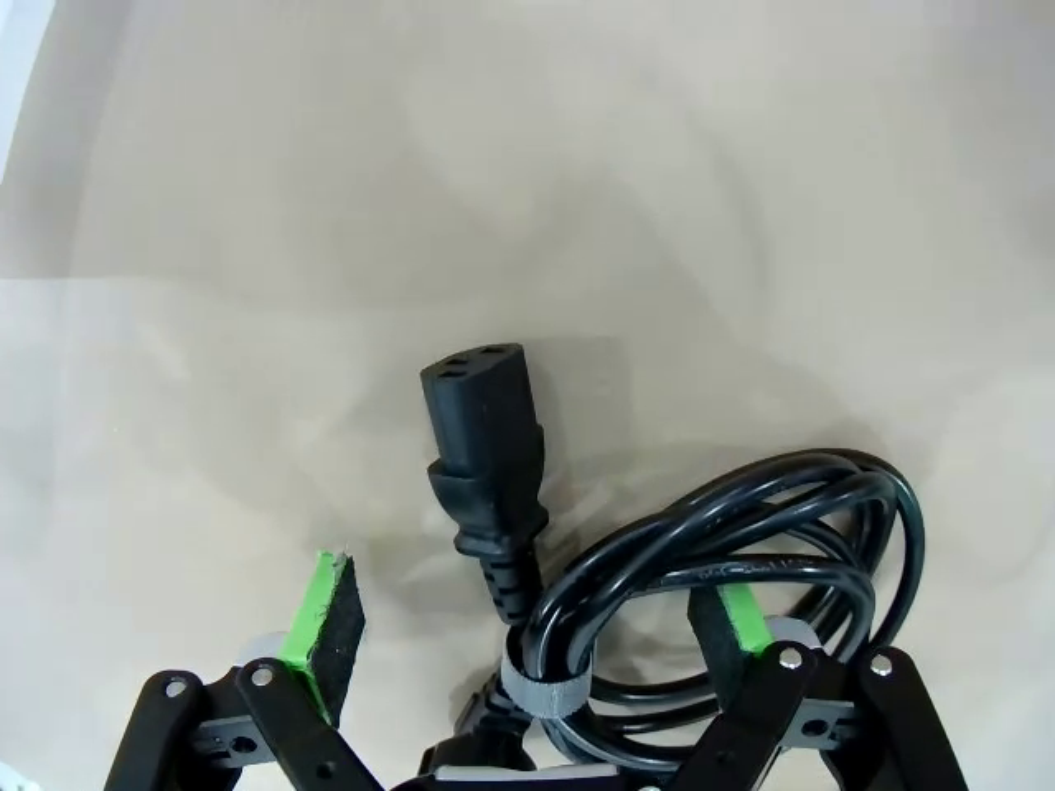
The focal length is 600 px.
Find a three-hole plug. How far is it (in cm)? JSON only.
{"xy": [482, 435], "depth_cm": 11.1}
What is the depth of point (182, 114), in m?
0.110
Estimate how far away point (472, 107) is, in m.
0.111
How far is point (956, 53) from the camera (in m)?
0.098
